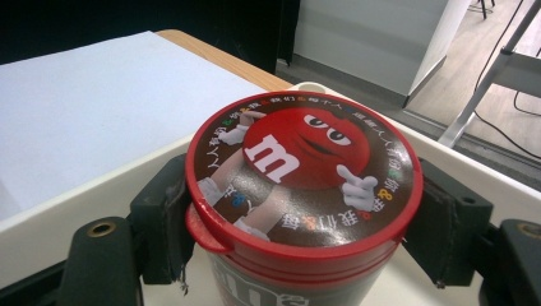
<question>Locate the red lid and estimate the distance from the camera (inches).</question>
<answer>(300, 185), 2 inches</answer>
<question>Tell me the distance between the camera and point (27, 204). No need to be exact. Tell me briefly.</question>
<answer>The depth is 7 inches.</answer>
<question>Relative to the camera, is point (489, 24) nearer than point (236, 223)? (Y/N)</question>
<answer>N</answer>
